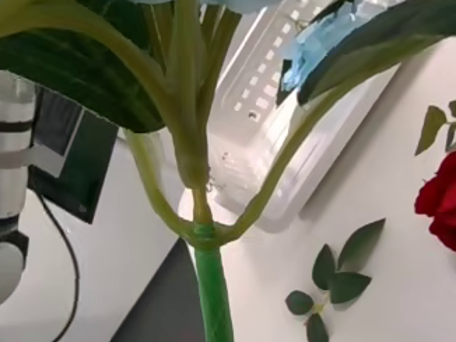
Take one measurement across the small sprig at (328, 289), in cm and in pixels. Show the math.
Actual size ~ 13.6 cm
Opposite edges: (305, 326), (371, 223)
Apparent size = sqrt((371 - 305)**2 + (326 - 223)**2) = 122 px
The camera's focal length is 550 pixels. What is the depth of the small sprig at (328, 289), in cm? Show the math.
Depth = focal length * actual size / apparent size = 550 * 13.6 / 122 = 61.3 cm
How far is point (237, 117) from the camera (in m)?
0.935
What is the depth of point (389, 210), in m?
0.593
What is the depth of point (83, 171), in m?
1.516
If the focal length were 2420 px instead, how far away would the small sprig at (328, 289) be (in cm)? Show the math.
Depth = focal length * actual size / apparent size = 2420 * 13.6 / 122 = 269.8 cm
